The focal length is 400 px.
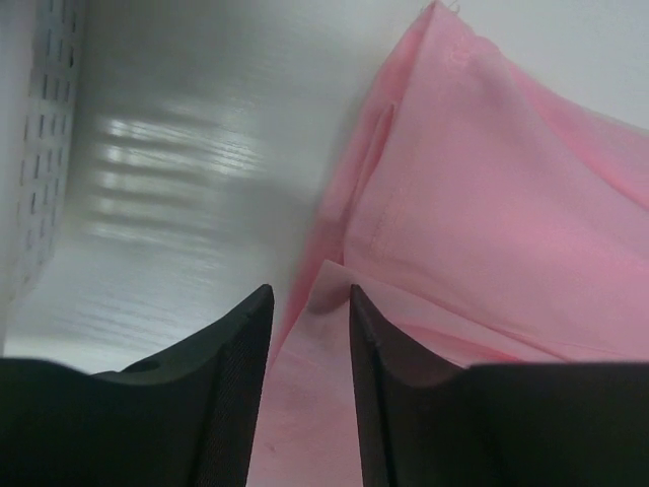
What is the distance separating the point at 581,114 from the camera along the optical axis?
0.17m

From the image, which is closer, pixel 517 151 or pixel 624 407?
pixel 624 407

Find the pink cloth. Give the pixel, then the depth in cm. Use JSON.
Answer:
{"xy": [487, 203], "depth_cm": 17.7}

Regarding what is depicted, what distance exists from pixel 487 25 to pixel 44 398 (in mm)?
185

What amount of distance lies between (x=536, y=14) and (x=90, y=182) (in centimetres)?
19.2

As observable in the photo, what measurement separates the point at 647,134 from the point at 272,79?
0.17 meters

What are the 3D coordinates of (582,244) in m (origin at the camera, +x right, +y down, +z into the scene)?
(0.122, -0.002, 0.187)

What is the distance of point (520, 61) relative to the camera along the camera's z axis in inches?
6.44

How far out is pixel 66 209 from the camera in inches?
6.25

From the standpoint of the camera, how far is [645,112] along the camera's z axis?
0.17 meters

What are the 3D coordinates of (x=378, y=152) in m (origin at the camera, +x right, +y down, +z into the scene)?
(0.023, -0.040, 0.167)

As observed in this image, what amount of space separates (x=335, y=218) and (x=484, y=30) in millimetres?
97

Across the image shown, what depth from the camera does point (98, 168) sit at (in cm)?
15.6

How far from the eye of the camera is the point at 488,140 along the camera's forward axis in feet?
0.56

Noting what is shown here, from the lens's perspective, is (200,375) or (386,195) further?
(386,195)

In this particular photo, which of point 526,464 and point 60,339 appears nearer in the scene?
point 526,464

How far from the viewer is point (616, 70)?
0.554ft

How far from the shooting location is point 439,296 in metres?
0.19
